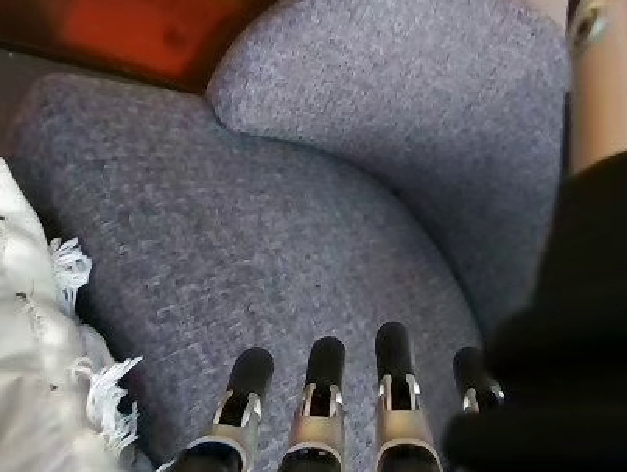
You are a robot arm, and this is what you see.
[INFO] sensor-to-spot at pixel x=403, y=443 distance: 9.7 cm.
[INFO] sensor-to-spot at pixel x=366, y=374 distance: 49.7 cm.
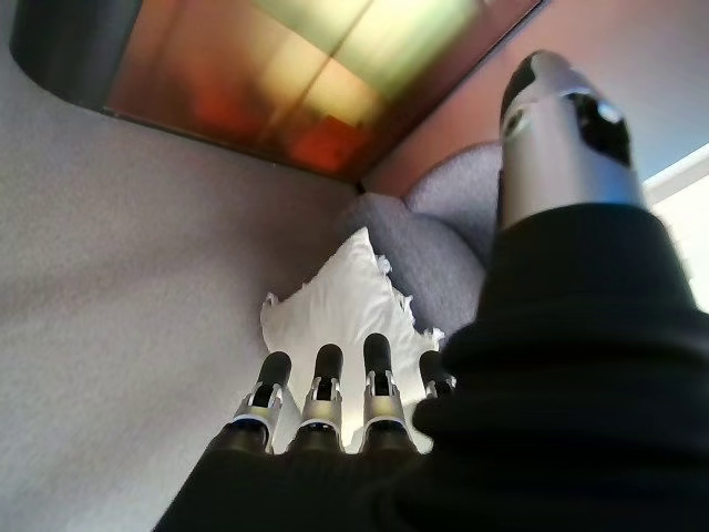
[INFO] sensor-to-spot at pixel x=519, y=45 distance: 129.4 cm.
[INFO] sensor-to-spot at pixel x=668, y=54 distance: 104.3 cm.
